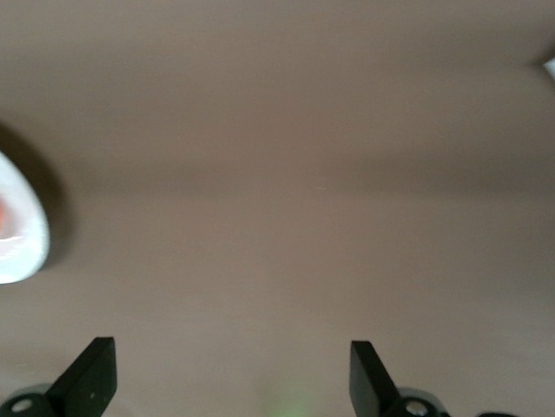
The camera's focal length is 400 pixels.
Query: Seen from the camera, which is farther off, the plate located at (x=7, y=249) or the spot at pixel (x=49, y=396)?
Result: That would be the plate located at (x=7, y=249).
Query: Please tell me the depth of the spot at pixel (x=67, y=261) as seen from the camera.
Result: 49.8 centimeters, roughly.
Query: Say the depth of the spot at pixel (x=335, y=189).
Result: Around 39.2 centimeters.
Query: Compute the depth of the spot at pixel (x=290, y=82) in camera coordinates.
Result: It's 34.5 centimeters away.
